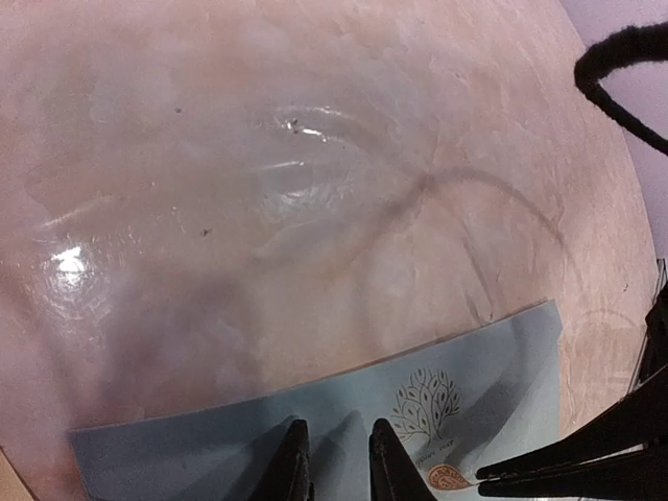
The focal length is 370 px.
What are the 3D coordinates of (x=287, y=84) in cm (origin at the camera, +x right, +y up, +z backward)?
(-1.6, 5.6, -11.5)

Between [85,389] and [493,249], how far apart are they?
6.46 inches

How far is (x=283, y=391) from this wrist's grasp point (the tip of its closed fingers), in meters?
0.020

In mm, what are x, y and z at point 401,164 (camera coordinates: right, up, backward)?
(25, 33, -136)

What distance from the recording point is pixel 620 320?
268 mm

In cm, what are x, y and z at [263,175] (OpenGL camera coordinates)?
(-2.1, 2.2, -10.6)

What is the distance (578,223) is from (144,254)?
0.880 feet

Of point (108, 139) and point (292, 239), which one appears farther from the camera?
point (292, 239)

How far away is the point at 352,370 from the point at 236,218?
58 mm

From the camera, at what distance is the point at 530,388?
0.162 meters

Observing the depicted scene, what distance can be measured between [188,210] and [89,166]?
30 millimetres

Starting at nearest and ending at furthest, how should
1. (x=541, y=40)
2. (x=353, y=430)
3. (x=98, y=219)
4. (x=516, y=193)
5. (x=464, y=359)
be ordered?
(x=98, y=219) → (x=353, y=430) → (x=464, y=359) → (x=516, y=193) → (x=541, y=40)

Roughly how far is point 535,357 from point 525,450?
50 mm

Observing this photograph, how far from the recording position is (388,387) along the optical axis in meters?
0.115

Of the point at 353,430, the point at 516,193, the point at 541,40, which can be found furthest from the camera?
the point at 541,40

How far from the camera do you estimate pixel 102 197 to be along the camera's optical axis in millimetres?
80

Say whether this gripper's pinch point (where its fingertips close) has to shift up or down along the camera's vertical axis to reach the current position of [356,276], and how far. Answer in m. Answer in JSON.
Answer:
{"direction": "up", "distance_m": 0.043}

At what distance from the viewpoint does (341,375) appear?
0.357 ft

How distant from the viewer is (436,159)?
14.8 cm

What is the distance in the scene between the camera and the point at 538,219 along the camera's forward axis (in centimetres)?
19.1

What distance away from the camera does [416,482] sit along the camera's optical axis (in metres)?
0.063

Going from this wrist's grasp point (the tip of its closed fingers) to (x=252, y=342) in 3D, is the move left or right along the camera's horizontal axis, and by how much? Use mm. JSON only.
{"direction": "left", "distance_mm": 24}

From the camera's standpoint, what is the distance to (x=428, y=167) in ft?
0.473

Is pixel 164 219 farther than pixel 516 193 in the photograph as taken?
No

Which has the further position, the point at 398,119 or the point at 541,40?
the point at 541,40

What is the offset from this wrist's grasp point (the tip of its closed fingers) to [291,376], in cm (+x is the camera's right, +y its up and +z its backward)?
(-1.4, 1.5, -0.6)
